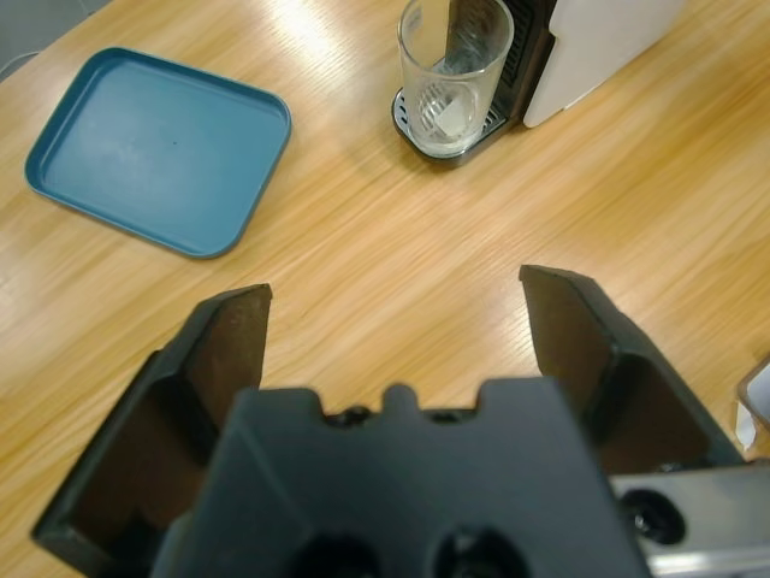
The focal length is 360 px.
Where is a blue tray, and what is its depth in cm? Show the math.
Pixel: (164, 149)
Edges: (124, 229), (190, 69)
Span in the image = √((190 − 124)² + (229 − 69)²) = 173 px
Physical span ≈ 17.2 cm
Distance from the camera = focal length × physical span / span in the image = 360 × 17.2 / 173 = 35.8 cm
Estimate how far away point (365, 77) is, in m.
0.344
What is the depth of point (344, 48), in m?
0.350
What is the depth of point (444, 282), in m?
0.307
